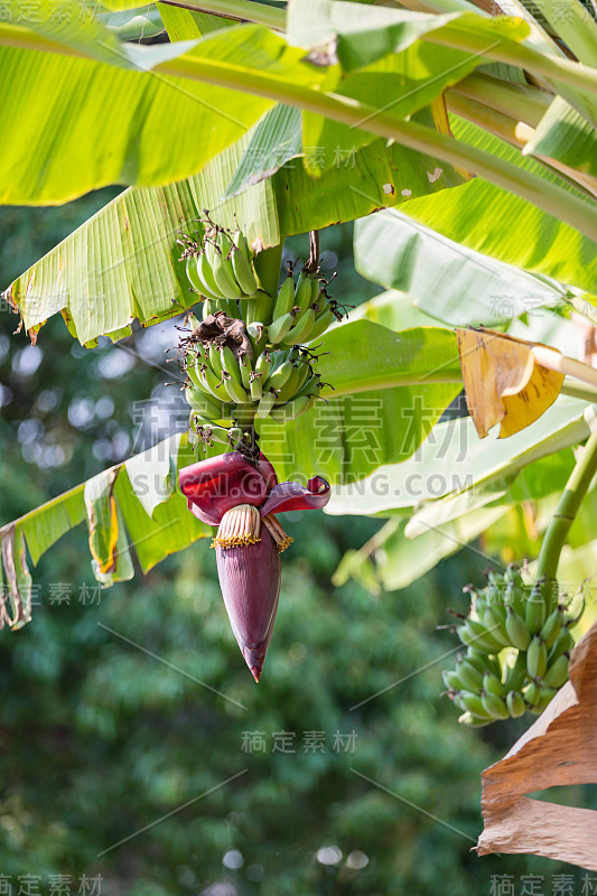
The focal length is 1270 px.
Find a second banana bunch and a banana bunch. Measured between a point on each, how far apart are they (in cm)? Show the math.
Second banana bunch: at (250, 341), depth ~ 148.3 cm
Banana bunch: at (512, 649), depth ~ 202.6 cm
Gap in the image plane ~ 59.7 cm
Depth gap = 202.6 - 148.3 = 54.3 cm
Total distance = sqrt(gap in the image plane**2 + depth gap**2) = sqrt(59.7**2 + 54.3**2) = 80.7 cm
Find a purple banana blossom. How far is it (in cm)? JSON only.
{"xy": [249, 537], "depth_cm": 142.8}
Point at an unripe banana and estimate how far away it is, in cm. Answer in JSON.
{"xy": [243, 266], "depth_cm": 149.5}
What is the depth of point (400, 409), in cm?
211.8
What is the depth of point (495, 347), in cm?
158.4
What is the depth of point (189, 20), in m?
1.799
